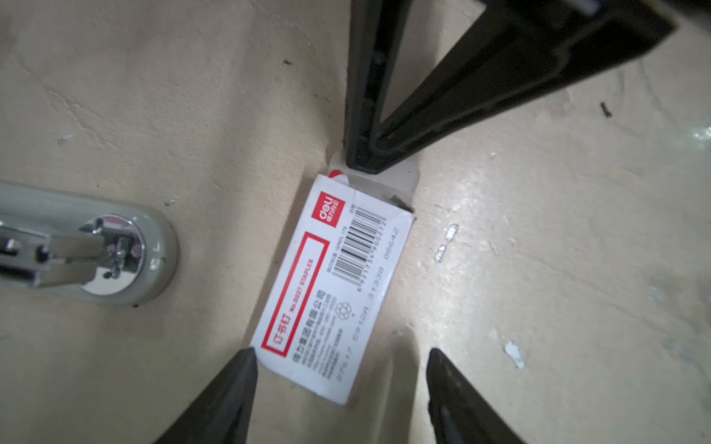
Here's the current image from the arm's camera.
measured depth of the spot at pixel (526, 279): 11.4 cm
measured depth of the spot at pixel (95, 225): 9.2 cm
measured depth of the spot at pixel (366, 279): 9.7 cm
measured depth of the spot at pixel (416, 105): 9.0 cm
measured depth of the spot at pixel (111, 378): 9.7 cm
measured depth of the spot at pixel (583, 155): 12.0 cm
